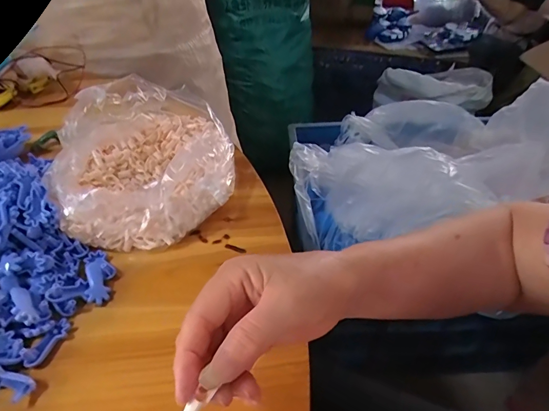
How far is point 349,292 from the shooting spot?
242 mm

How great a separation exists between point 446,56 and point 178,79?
130.4 cm

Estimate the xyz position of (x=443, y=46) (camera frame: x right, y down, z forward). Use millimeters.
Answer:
(715, -674, 1624)

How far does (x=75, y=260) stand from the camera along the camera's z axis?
35.8cm

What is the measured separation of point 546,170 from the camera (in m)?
0.94

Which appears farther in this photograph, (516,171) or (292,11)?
(292,11)

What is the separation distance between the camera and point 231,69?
151.1cm

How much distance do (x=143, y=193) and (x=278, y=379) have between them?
217mm

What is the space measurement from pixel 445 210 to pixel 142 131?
0.57m

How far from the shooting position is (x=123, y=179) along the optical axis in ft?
1.47

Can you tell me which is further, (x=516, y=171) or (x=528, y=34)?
(x=528, y=34)

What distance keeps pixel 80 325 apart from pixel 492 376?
3.584ft

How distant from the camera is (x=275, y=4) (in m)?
1.46

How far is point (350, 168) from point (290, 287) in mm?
816

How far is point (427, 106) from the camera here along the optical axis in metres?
1.19

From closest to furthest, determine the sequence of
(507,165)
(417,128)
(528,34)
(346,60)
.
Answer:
(507,165) → (417,128) → (528,34) → (346,60)

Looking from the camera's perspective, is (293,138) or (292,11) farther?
(292,11)

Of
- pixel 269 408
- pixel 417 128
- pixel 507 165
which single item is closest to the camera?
pixel 269 408

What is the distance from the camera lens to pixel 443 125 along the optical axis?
1186 millimetres

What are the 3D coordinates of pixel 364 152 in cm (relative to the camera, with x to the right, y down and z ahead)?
(23.9, -14.2, 102.4)

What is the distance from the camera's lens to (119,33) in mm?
712

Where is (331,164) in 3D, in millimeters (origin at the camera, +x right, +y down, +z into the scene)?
(154, -112, 1043)

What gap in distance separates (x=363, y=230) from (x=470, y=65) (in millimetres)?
1178
